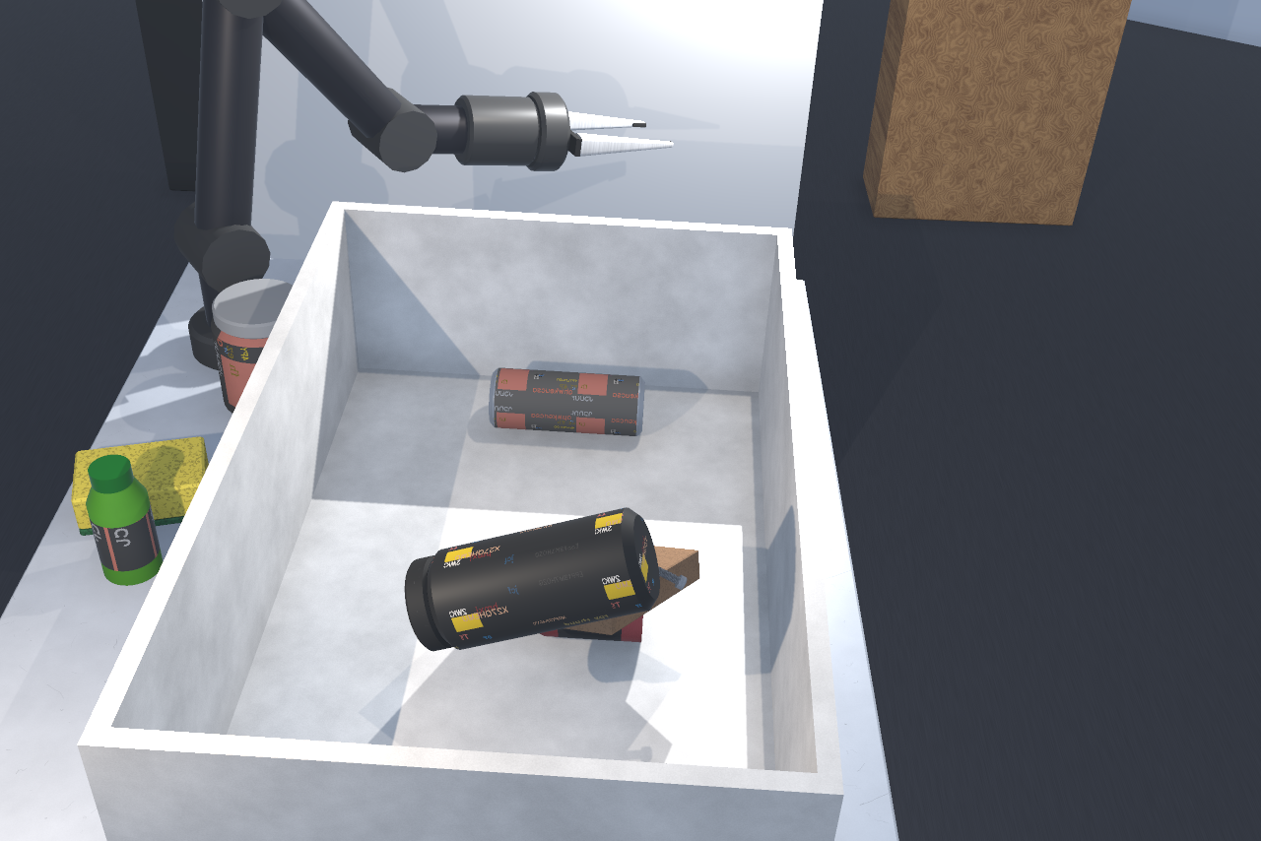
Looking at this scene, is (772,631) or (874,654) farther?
(874,654)

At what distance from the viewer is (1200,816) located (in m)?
1.76

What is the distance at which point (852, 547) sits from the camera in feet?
7.06

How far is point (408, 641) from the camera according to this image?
1009 millimetres

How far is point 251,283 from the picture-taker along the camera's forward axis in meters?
1.21

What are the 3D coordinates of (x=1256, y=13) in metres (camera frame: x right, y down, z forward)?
(1.776, -1.156, 3.888)

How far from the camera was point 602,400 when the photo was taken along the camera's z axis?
118.3cm

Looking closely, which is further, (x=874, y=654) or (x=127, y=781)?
(x=874, y=654)

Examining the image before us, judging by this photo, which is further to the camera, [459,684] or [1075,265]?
[1075,265]

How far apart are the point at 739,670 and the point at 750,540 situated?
0.469 ft

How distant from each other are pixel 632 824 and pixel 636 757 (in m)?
0.20

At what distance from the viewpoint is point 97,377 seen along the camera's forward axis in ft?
7.97

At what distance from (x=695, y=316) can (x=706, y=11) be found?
1.391 ft

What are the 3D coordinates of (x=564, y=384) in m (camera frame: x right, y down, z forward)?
(-0.058, -0.031, 1.188)

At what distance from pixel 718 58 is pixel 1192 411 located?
139.4cm

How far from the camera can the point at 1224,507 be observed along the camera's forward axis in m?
2.27

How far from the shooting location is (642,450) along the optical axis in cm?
120.2
